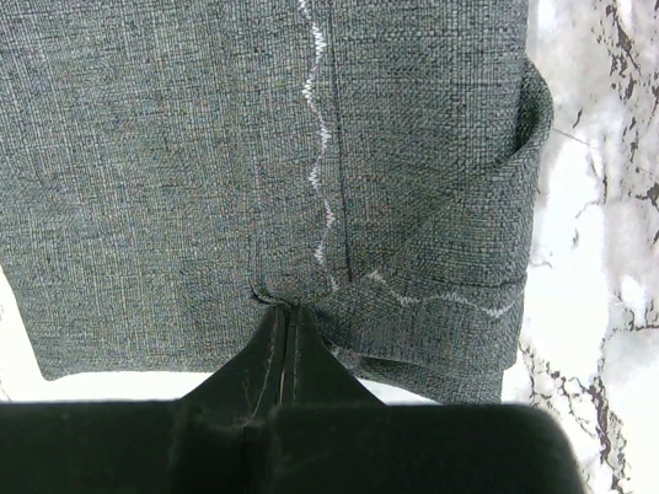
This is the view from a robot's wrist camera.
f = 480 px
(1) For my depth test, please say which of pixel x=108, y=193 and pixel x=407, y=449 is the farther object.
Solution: pixel x=108, y=193
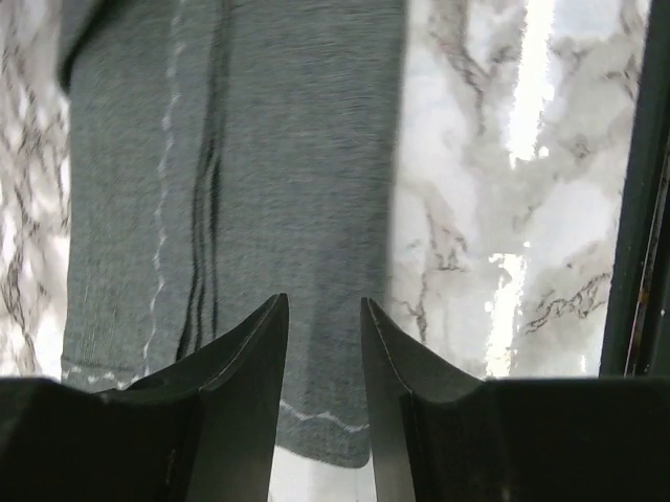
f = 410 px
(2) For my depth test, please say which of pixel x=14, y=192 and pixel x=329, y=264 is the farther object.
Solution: pixel x=14, y=192
